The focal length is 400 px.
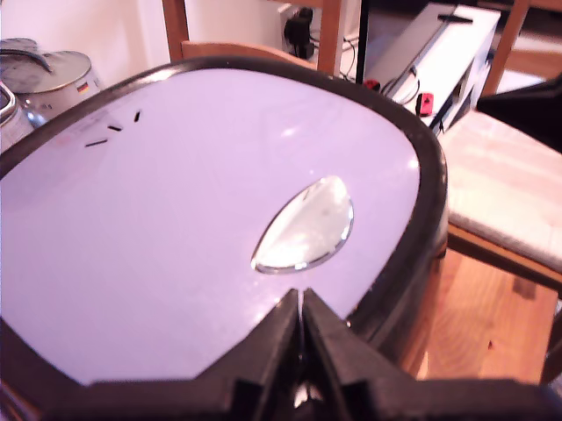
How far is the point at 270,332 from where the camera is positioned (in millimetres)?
99

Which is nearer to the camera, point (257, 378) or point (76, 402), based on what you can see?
point (76, 402)

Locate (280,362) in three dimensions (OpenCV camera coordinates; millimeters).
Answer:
(-1, 35, 91)

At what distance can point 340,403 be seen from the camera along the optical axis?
0.244 ft

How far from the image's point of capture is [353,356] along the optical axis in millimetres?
87

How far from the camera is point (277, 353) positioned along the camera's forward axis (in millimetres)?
90

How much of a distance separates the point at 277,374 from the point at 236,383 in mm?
32

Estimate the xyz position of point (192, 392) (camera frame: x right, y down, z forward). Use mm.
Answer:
(-13, 26, 56)

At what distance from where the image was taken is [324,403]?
9.3 centimetres

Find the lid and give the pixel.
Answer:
(202,218)

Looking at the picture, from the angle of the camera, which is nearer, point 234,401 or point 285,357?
point 234,401

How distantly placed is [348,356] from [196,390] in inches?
1.60

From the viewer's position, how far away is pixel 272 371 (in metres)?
0.08

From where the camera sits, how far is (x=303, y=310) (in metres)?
0.12

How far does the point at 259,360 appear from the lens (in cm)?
8.6
